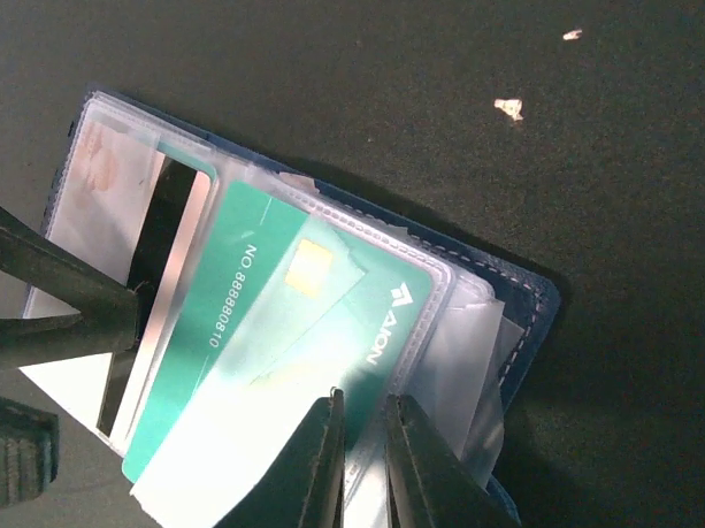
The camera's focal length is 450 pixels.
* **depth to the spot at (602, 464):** 3.4 inches
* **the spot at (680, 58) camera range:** 3.3 inches
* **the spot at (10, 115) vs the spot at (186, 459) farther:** the spot at (10, 115)
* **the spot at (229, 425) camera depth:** 4.2 inches
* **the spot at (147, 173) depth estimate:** 5.0 inches
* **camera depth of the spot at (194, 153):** 4.8 inches
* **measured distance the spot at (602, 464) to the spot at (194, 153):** 4.7 inches
